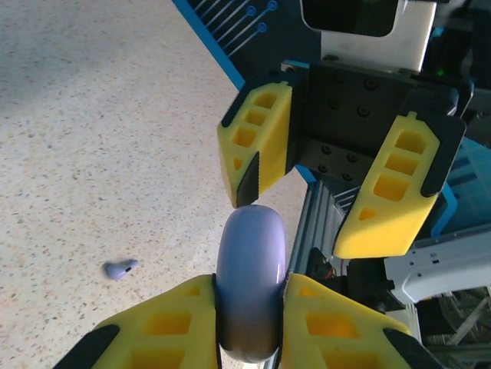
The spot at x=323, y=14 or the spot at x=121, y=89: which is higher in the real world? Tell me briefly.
It's the spot at x=323, y=14.
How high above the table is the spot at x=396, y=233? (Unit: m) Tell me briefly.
It's 0.259 meters up.
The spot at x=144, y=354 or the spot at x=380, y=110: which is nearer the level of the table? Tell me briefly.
It's the spot at x=144, y=354.
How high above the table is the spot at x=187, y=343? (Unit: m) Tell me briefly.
Its height is 0.235 meters.
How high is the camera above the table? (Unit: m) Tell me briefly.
It's 0.288 meters up.
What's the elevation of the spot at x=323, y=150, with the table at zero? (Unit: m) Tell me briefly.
Its height is 0.225 meters.
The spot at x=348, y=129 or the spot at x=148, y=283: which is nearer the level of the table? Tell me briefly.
It's the spot at x=148, y=283.
